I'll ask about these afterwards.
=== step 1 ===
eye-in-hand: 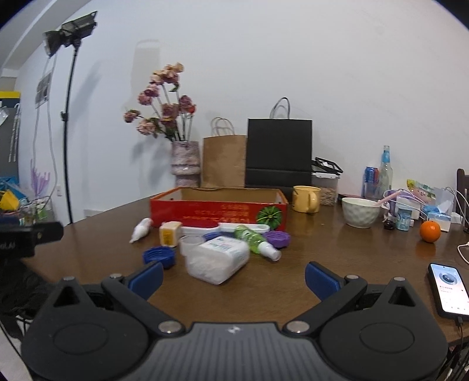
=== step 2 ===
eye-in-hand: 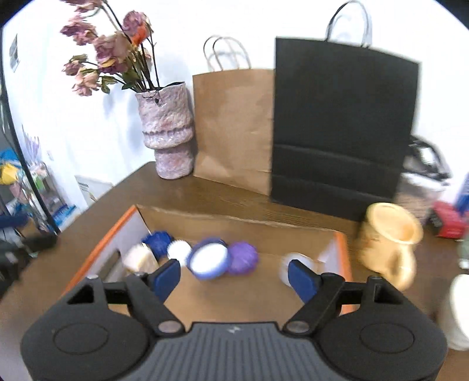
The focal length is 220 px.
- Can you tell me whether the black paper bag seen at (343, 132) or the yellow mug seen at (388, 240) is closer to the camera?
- the yellow mug
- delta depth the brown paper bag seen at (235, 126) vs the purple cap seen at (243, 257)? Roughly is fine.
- 129 mm
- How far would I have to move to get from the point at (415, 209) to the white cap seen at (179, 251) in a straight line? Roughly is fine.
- 458 mm
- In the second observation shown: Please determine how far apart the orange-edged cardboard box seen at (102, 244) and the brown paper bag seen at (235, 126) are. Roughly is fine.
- 337 mm
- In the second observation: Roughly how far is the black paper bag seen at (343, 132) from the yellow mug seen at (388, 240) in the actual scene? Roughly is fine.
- 188 mm
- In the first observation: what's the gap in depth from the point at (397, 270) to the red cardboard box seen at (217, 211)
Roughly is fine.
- 190 mm
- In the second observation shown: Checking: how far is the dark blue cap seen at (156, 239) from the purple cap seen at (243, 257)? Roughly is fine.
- 151 mm
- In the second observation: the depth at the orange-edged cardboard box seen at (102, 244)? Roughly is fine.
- 276 mm
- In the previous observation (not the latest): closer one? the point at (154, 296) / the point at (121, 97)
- the point at (154, 296)
